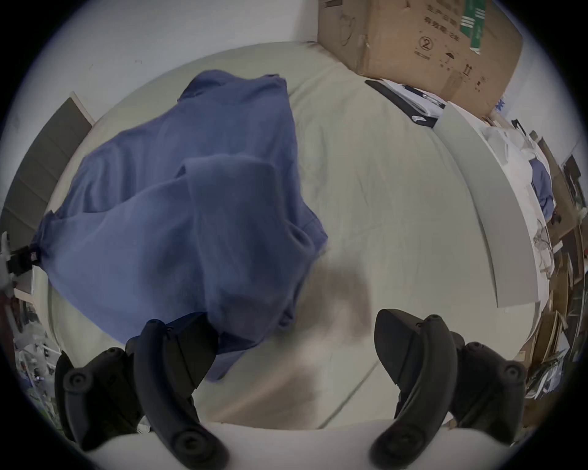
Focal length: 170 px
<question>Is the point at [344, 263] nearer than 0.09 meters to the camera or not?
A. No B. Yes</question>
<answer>A</answer>
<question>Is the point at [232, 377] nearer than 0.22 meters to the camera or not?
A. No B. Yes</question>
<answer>B</answer>
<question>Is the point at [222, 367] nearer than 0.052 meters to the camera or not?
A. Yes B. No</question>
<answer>B</answer>
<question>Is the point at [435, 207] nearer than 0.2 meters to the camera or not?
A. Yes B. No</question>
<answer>A</answer>
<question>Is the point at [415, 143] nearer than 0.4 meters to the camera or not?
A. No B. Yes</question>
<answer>B</answer>
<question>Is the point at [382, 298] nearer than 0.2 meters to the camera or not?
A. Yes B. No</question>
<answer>A</answer>
